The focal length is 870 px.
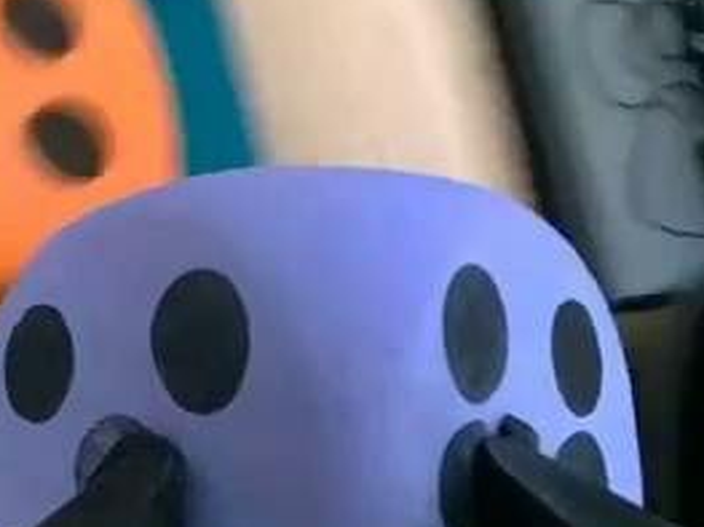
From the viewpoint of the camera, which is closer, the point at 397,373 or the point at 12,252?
the point at 397,373

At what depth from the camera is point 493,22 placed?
0.396 meters

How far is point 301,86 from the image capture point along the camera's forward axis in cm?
31.8

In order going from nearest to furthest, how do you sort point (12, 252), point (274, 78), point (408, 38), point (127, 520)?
point (127, 520), point (12, 252), point (274, 78), point (408, 38)

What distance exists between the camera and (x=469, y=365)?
10.5 centimetres

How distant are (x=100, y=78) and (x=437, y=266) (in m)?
0.092

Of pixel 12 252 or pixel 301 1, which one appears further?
pixel 301 1

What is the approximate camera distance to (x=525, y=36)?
0.392 meters

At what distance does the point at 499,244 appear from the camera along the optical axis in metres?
0.115

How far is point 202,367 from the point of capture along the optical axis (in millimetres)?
98

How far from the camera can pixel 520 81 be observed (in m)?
0.390

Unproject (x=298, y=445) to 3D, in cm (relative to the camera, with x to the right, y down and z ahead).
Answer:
(-0.6, 2.0, 9.3)

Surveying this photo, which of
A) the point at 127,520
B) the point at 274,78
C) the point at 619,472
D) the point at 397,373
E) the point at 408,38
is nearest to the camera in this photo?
the point at 127,520

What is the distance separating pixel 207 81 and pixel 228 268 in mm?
111

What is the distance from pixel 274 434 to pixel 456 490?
22 millimetres

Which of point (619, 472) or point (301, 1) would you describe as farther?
point (301, 1)

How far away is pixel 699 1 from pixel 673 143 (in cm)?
43.2

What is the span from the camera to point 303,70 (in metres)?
0.321

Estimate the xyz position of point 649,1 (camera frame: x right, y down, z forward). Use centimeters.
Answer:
(70.3, -62.8, 224.7)

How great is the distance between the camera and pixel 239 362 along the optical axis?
0.097 metres

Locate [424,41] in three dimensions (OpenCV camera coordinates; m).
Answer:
(0.028, -0.090, 0.369)

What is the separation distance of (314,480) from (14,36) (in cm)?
10.9

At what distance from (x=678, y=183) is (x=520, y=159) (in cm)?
194.2
